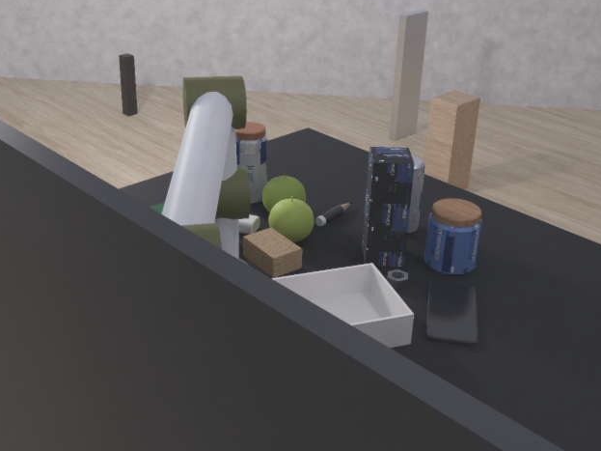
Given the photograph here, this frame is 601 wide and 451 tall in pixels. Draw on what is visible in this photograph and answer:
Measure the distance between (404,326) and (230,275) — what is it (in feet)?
2.280

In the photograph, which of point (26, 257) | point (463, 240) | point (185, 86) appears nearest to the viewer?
point (26, 257)

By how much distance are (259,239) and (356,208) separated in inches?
10.63

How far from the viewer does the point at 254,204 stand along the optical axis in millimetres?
1522

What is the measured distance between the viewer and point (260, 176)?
1.497 metres

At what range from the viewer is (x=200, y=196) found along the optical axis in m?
0.885

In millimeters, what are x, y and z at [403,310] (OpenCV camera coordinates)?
(147, 121, 1144)

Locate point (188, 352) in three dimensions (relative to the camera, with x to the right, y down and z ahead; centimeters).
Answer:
(-7.2, 8.2, 52.3)

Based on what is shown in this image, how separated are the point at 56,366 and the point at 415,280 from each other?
720 mm

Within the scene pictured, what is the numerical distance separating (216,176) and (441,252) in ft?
1.612

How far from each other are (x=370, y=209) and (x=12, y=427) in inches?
25.51

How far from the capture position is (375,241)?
1312 mm

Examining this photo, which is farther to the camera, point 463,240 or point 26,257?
point 463,240

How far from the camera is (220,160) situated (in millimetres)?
981

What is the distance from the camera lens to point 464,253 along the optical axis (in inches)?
50.85

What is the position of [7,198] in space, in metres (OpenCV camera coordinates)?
(-0.241, -0.022, 0.664)

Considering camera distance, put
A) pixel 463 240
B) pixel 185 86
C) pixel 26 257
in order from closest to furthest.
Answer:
1. pixel 26 257
2. pixel 185 86
3. pixel 463 240

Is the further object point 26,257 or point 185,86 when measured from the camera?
point 185,86

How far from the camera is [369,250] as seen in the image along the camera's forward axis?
1.320m

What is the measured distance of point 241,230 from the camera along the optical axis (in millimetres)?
1410

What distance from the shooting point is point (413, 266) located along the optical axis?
4.392 feet

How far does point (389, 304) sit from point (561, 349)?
0.254 metres
